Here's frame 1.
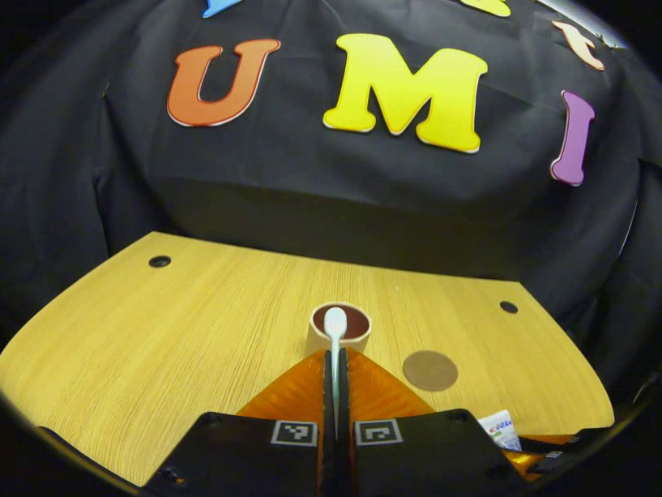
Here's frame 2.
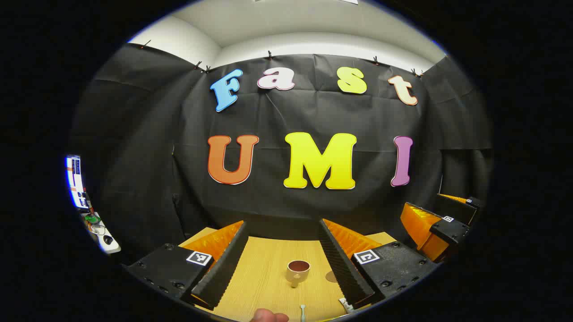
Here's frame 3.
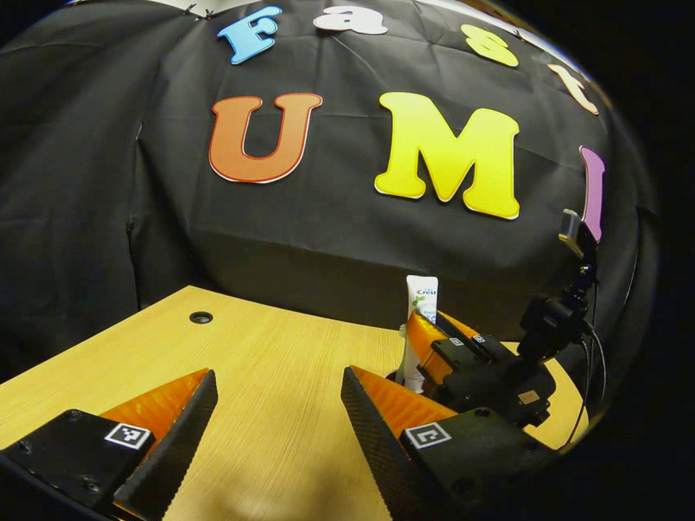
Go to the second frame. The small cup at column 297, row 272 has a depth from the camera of 29.4 cm.
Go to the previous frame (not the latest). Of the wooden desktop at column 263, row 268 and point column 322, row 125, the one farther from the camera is point column 322, row 125.
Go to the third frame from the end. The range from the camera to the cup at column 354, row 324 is 29.3 cm.
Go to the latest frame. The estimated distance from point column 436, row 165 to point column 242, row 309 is 54.0 cm.
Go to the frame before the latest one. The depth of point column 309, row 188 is 61.5 cm.
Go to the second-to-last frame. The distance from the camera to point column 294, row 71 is 67.0 cm.
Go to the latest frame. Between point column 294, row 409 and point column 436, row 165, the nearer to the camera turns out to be point column 294, row 409.
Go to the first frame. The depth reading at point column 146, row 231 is 59.3 cm.
